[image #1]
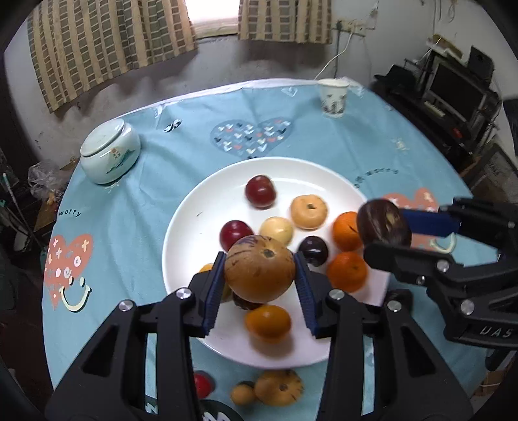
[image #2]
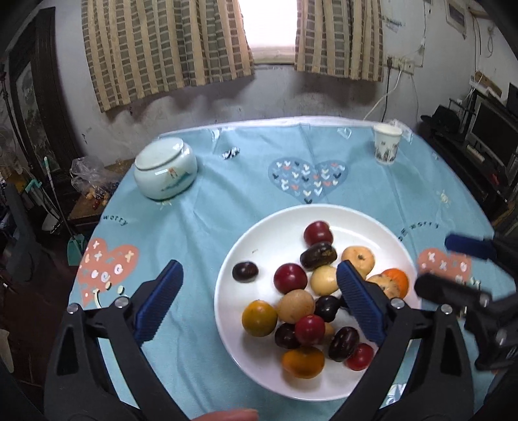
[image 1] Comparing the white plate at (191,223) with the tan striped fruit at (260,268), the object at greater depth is the white plate.
